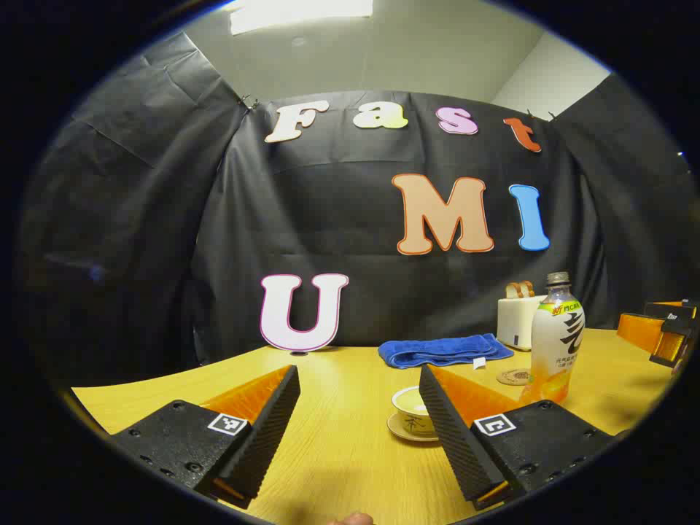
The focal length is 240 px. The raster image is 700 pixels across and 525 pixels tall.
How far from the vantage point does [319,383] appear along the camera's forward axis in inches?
14.95

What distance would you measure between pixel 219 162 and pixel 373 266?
779mm

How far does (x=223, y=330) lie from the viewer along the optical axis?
0.69 meters

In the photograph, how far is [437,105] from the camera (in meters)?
0.82

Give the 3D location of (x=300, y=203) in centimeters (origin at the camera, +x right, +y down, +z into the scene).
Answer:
(-17.6, -24.0, 79.5)

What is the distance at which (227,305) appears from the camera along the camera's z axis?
70.1 cm

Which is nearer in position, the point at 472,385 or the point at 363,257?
the point at 472,385

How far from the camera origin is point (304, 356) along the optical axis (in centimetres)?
58.2

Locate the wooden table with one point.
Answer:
(340, 467)

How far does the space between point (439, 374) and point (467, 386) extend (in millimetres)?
21

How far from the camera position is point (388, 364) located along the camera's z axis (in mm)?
486

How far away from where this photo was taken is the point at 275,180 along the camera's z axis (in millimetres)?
814

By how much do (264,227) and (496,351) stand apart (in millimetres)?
840

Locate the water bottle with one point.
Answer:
(555, 339)

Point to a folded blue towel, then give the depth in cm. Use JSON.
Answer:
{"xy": [442, 350], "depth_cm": 50.4}

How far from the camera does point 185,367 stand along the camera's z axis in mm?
592

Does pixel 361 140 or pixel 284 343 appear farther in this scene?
pixel 361 140

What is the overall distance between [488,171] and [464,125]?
302 mm

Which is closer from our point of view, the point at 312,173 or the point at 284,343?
the point at 284,343

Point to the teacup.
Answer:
(413, 410)

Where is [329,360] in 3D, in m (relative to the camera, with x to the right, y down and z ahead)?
(-0.055, 0.283, 0.546)
